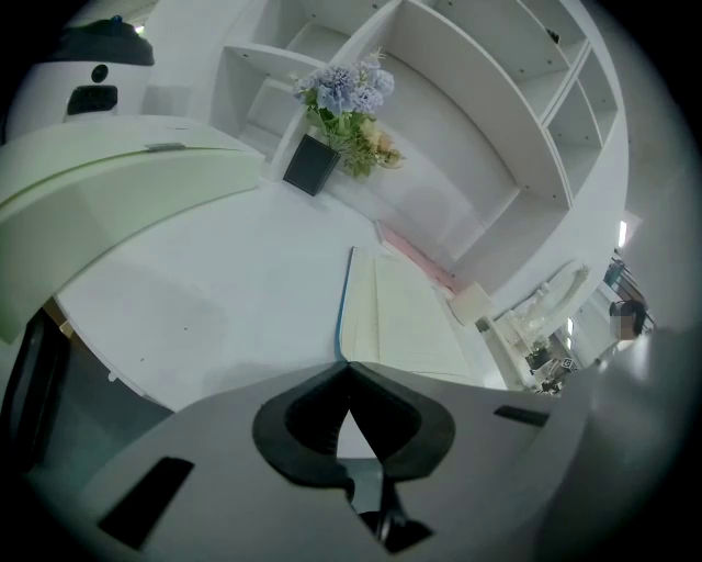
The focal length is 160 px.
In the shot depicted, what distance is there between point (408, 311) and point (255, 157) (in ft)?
0.997

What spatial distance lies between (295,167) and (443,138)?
475 mm

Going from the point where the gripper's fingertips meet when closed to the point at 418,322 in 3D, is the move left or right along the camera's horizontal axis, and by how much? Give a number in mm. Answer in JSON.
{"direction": "right", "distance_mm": 85}

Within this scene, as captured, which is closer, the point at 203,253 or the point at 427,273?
the point at 203,253

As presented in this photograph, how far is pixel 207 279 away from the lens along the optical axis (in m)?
0.098

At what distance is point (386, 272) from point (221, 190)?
0.262m

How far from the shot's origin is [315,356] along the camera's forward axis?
0.110m

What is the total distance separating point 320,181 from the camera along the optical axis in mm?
350

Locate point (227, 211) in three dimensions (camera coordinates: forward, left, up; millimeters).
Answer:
(157, 139, 78)

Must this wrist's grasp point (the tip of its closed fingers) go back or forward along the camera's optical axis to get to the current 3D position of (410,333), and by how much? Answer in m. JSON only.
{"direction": "forward", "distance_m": 0.073}

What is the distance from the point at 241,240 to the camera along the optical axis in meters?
0.142

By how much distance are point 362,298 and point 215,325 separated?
13.9 centimetres

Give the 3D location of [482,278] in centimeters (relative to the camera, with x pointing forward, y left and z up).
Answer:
(50.1, -47.4, 0.4)

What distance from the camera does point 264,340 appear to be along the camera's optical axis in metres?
0.097

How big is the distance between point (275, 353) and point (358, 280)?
0.132 m

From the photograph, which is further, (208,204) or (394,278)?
(394,278)

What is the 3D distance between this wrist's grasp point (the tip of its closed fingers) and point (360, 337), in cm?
3.6

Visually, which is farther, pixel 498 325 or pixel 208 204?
pixel 498 325

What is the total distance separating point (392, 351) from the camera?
15.1 cm

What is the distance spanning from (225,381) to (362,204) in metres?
0.560

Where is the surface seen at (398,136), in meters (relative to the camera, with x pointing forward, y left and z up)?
(0.408, -0.153, 0.441)

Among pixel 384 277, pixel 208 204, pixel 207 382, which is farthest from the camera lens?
pixel 384 277

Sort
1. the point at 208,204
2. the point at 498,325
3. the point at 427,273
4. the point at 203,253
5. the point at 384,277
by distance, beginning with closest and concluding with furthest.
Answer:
1. the point at 203,253
2. the point at 208,204
3. the point at 384,277
4. the point at 427,273
5. the point at 498,325

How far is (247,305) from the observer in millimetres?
105

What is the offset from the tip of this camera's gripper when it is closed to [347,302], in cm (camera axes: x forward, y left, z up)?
(5.5, 1.0, 3.0)

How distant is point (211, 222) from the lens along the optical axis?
0.132m

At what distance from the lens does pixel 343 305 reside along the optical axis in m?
0.160
